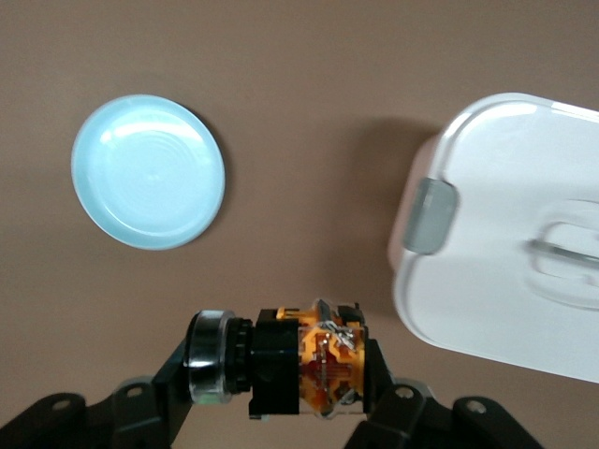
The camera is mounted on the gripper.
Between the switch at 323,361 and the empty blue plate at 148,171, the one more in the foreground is the switch.
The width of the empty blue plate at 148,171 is 7.4 inches.
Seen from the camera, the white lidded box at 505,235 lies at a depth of 12.4 inches.
